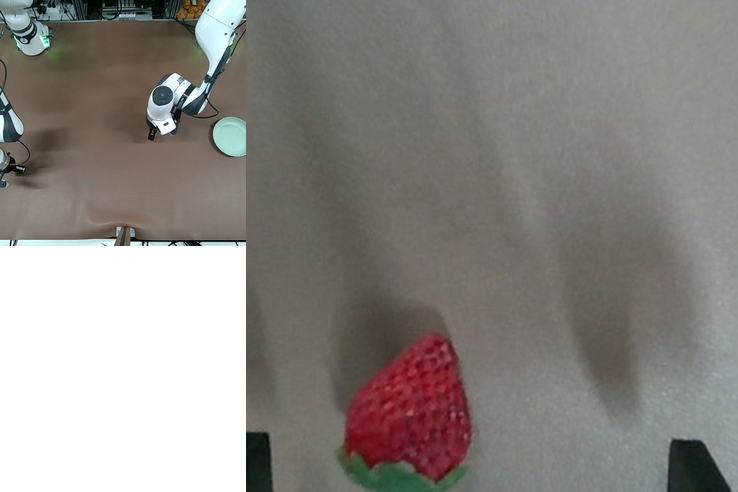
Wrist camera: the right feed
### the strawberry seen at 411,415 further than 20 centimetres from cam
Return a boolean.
False

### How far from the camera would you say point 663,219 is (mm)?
162 millimetres.

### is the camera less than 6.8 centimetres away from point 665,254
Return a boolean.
False

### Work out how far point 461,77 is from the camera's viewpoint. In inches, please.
6.3 inches.

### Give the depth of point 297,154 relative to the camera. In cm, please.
16.4 centimetres.

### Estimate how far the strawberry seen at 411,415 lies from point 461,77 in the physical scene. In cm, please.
7.9 centimetres.

